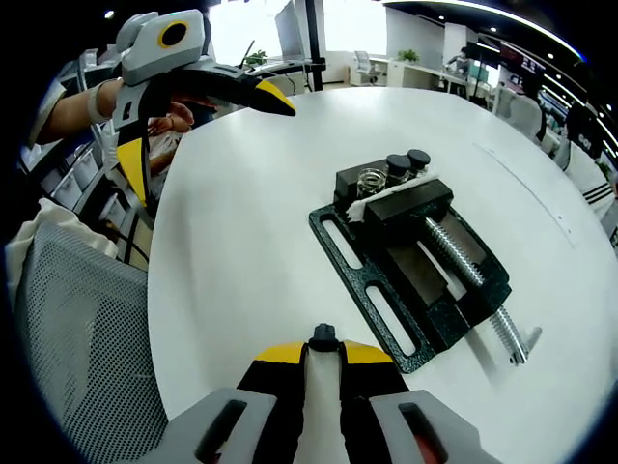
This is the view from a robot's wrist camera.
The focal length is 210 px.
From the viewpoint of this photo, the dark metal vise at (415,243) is 0.135 metres away.
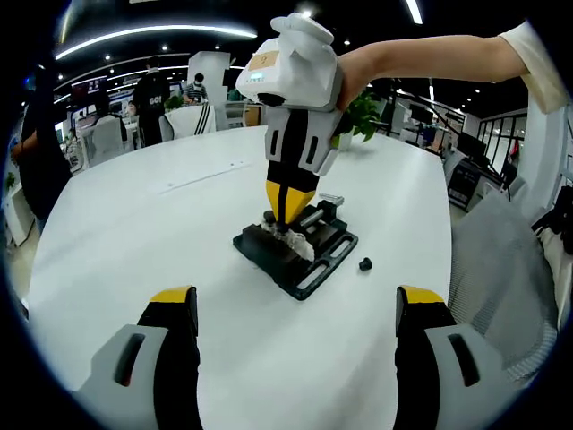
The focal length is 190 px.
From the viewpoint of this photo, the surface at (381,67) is 0.145 metres away.
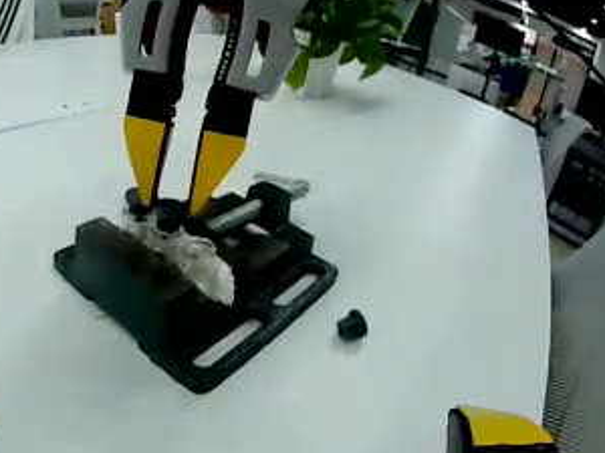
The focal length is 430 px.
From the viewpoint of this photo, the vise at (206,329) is 0.220 metres away.
